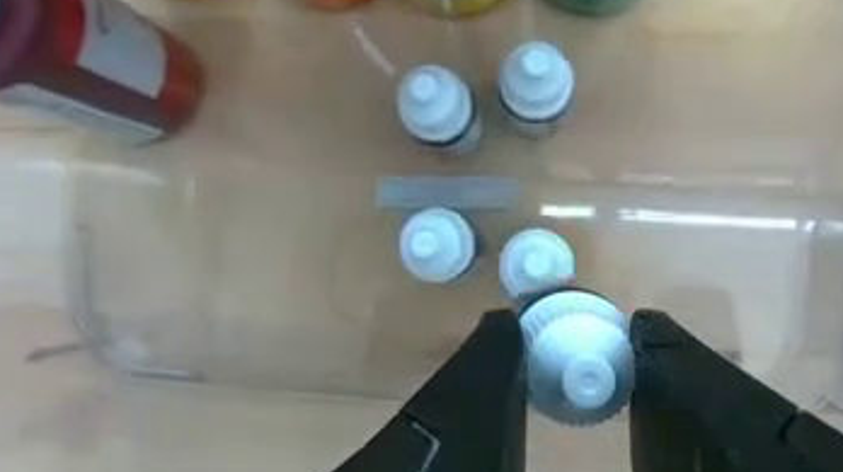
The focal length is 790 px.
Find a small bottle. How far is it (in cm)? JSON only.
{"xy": [536, 83], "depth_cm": 18.2}
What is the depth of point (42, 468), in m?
0.226
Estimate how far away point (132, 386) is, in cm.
22.7
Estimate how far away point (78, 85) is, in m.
0.175
